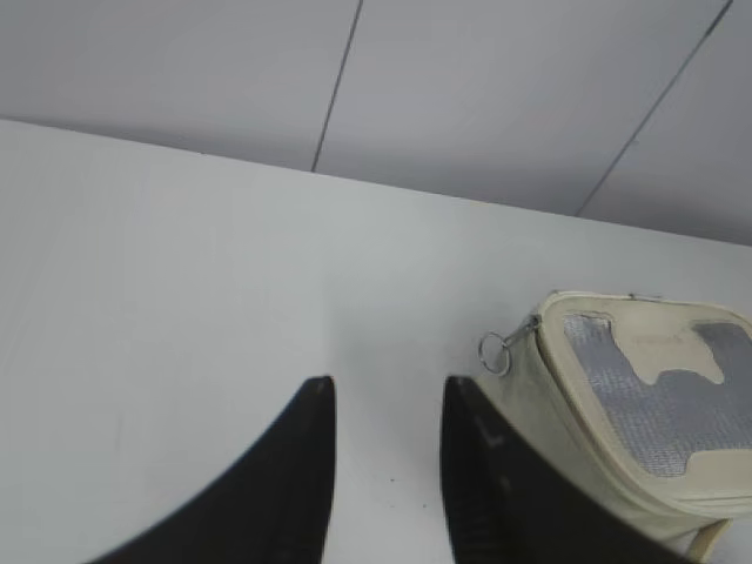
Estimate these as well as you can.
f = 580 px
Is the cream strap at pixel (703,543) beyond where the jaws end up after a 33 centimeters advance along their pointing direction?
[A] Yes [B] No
[B]
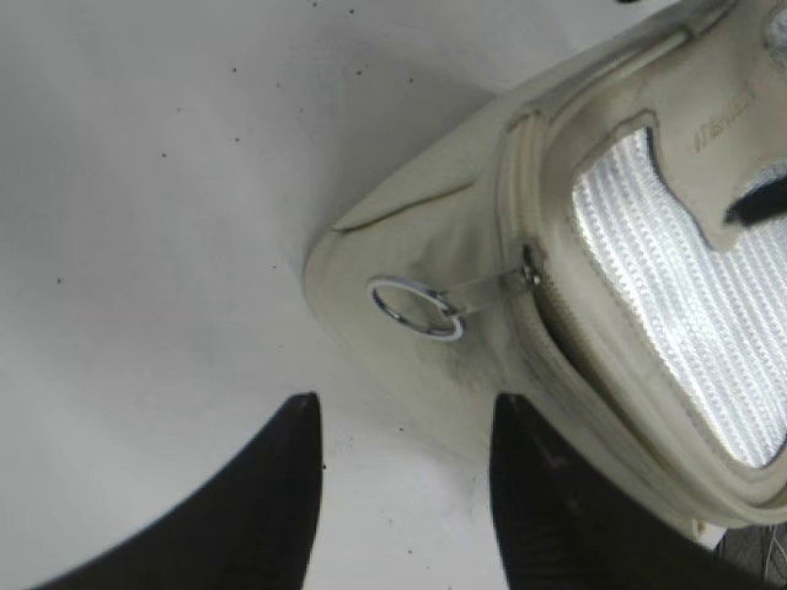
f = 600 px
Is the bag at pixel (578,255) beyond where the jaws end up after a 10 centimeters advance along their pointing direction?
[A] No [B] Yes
[A]
